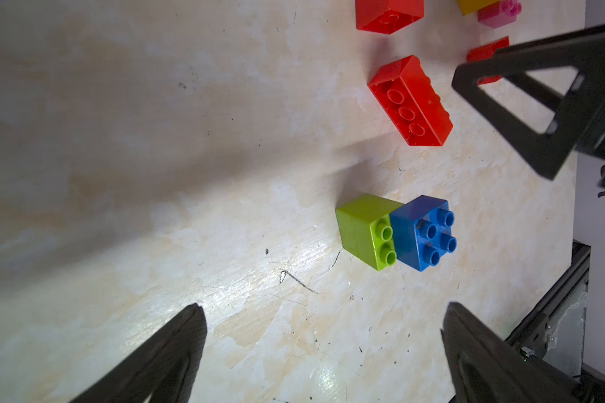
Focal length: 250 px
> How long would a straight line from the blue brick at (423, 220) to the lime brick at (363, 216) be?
I get 1.4 in.
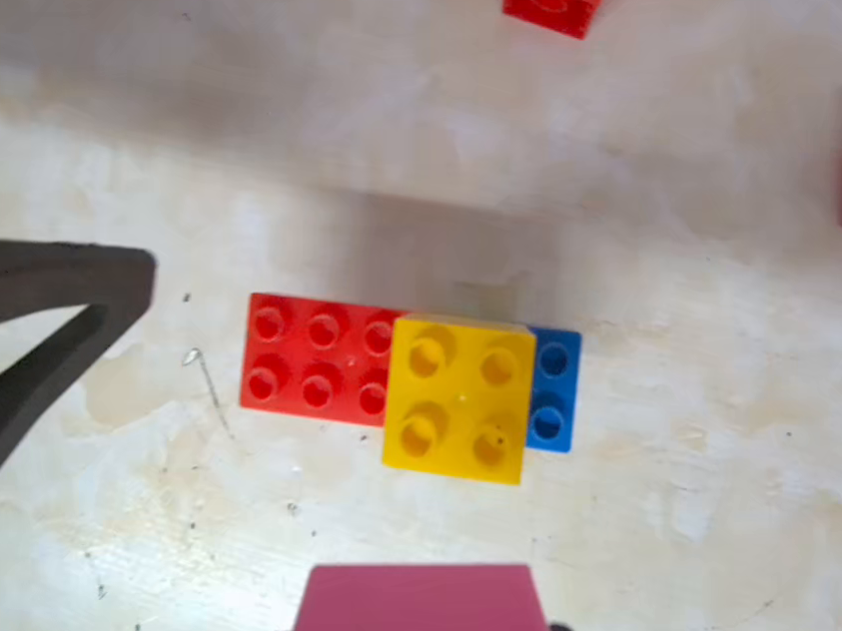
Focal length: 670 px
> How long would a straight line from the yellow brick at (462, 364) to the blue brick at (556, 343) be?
I get 1.4 in.
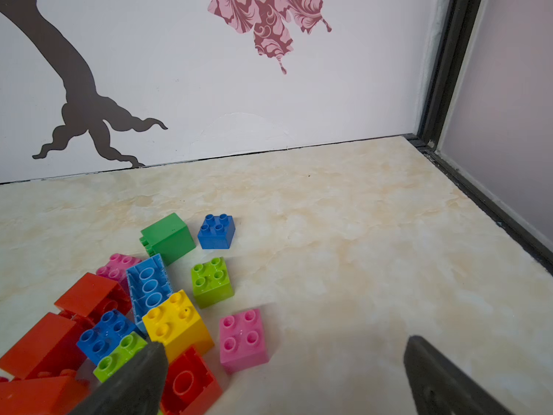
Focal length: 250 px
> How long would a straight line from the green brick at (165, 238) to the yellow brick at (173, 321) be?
I get 3.9 in.
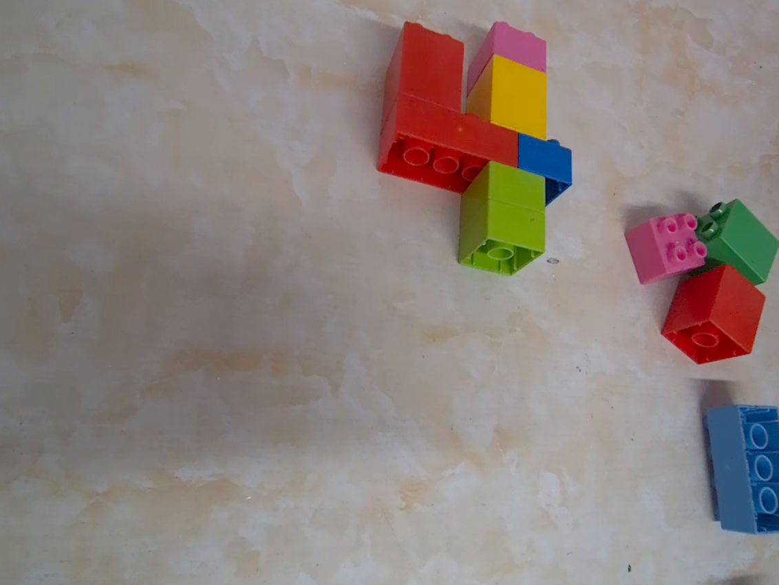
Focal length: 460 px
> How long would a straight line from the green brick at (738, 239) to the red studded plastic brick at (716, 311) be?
I get 1.9 in.
